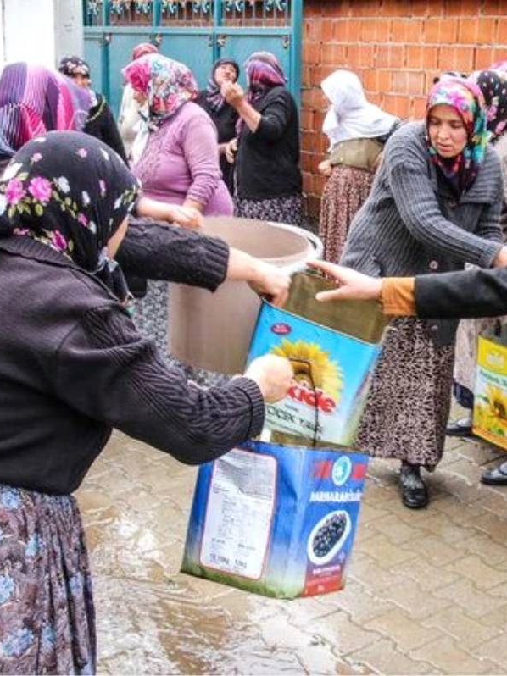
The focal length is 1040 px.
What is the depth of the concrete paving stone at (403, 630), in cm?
355.7
